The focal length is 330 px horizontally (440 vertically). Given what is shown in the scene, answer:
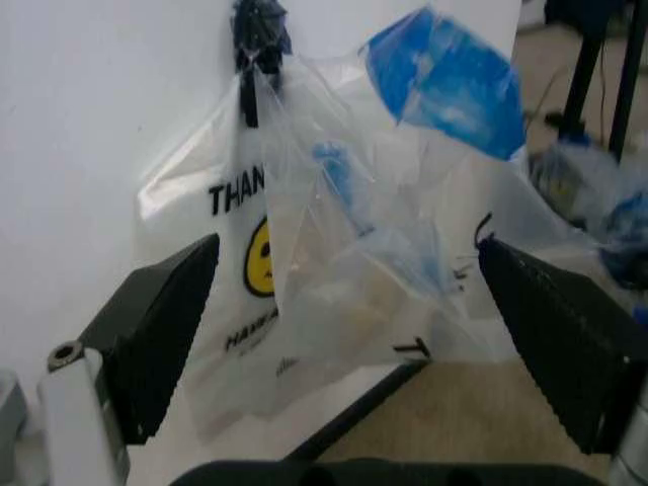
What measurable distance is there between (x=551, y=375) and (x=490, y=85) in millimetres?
184

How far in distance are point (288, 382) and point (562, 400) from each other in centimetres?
49.5

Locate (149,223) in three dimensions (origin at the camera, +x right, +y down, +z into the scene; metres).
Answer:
(-0.174, -0.017, 0.330)

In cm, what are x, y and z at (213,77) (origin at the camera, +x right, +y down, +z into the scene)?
(-11.3, -13.0, 33.9)

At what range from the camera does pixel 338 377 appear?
24.82 inches

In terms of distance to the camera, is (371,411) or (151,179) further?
(371,411)

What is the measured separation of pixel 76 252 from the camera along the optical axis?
1.055 ft

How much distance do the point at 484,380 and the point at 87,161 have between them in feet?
2.690

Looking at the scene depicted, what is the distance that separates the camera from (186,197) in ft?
1.110

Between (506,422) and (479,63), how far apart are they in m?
0.677

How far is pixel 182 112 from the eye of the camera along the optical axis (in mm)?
334

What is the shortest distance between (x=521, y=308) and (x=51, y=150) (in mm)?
360

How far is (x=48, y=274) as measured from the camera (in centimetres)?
31.4

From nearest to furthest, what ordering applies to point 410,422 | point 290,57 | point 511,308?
point 511,308 → point 290,57 → point 410,422

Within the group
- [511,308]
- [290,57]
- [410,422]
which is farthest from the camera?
[410,422]

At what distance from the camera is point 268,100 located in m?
0.359

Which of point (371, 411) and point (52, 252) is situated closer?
point (52, 252)

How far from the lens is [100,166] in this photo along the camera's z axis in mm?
310

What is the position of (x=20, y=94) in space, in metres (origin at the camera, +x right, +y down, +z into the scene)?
(-0.244, -0.091, 0.264)

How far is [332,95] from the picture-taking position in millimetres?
394

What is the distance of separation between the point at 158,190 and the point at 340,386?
1.492 feet

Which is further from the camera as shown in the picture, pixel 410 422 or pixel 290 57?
pixel 410 422

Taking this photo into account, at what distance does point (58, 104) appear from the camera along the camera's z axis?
27.8 centimetres
